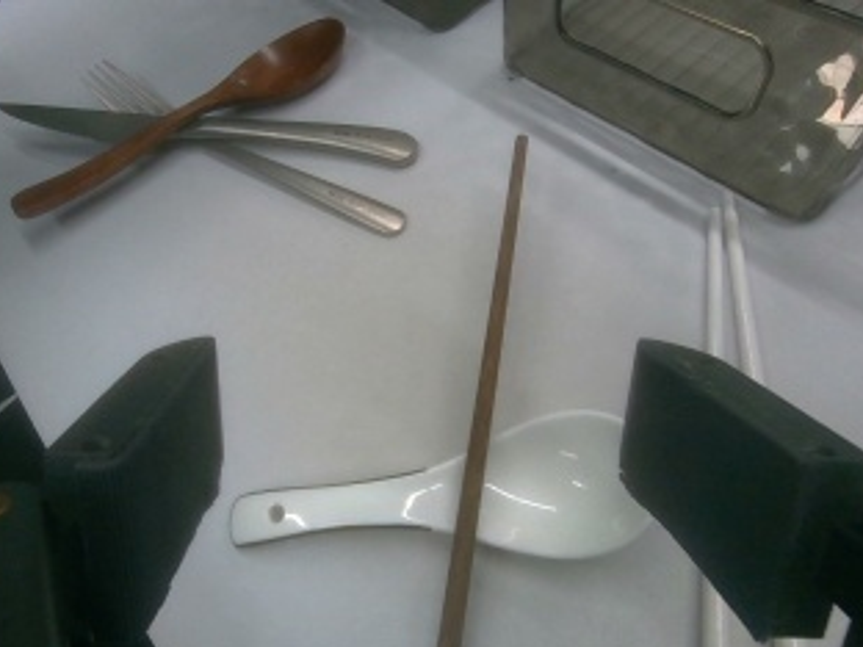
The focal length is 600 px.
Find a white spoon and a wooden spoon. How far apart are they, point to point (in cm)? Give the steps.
White spoon: at (560, 512), depth ≈ 17.7 cm
Wooden spoon: at (291, 62), depth ≈ 29.7 cm
Offset across the image ≈ 20.9 cm
Depth offset = 29.7 - 17.7 = 12.0 cm
Distance = √(offset across the image² + depth offset²) = √(20.9² + 12.0²) = 24.1 cm
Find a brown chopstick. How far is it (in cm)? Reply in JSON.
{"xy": [452, 634], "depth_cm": 17.3}
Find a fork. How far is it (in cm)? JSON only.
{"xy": [120, 89], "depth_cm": 33.2}
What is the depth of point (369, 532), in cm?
19.6
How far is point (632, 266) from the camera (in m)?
0.22
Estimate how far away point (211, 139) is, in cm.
29.8
